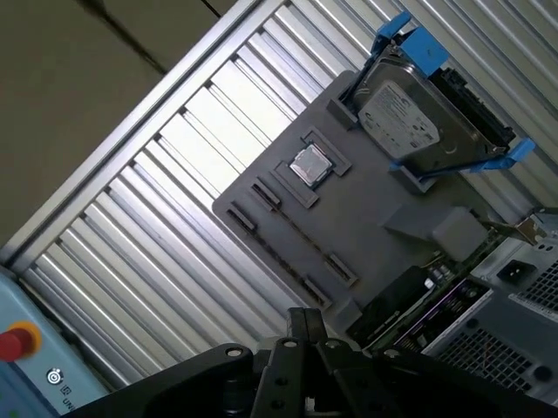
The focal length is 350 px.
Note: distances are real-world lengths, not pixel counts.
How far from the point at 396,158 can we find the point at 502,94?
141 millimetres

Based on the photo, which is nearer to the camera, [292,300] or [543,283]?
[543,283]

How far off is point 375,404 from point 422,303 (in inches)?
9.43

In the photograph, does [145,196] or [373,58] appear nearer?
[373,58]

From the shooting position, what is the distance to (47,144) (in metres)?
0.98

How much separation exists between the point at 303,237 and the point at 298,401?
0.29 m

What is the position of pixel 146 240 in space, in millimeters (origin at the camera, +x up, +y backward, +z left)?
(-31, -375, 145)

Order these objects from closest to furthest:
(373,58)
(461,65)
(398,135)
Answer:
(373,58) → (398,135) → (461,65)

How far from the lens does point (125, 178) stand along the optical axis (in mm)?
372

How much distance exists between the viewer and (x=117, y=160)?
37.0cm

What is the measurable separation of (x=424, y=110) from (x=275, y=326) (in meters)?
0.26

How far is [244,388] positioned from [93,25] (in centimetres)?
115.5

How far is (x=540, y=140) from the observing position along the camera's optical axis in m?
0.36

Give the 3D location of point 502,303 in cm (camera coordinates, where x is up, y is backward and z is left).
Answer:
(-7.8, -29.2, -19.1)

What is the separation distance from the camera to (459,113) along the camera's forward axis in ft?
0.69

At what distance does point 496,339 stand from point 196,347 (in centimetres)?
28.9

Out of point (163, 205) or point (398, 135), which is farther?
point (163, 205)

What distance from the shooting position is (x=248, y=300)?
0.38 metres

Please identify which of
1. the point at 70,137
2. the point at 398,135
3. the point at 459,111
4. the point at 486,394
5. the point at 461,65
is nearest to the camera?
the point at 486,394

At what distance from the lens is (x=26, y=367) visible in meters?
0.34

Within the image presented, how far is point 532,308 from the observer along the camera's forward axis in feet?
0.86

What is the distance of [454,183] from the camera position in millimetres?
361

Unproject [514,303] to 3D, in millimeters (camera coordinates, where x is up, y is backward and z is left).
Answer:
(-75, -282, -194)
